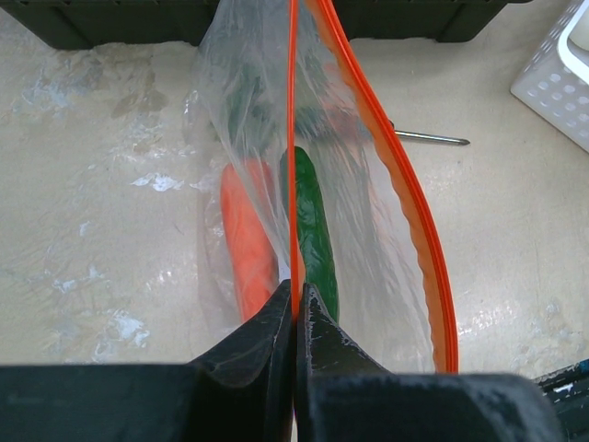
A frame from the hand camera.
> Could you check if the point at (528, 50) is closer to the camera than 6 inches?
No
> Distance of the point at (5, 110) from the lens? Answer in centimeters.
I'd estimate 34.7 centimeters.
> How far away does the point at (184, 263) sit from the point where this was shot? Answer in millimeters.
338 millimeters.
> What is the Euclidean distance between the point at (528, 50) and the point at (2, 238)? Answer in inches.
19.5 inches or so.
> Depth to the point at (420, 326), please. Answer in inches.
The point at (420, 326) sits about 13.1 inches away.
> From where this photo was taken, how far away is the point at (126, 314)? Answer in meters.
0.333 meters or so.
